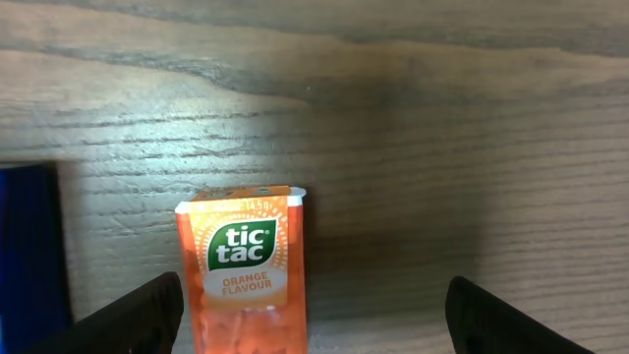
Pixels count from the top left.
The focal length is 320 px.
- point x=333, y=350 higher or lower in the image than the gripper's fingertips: Lower
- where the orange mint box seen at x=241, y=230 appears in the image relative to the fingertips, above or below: Above
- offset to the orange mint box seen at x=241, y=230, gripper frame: Left 20 mm, up 20 mm, forward 5 mm
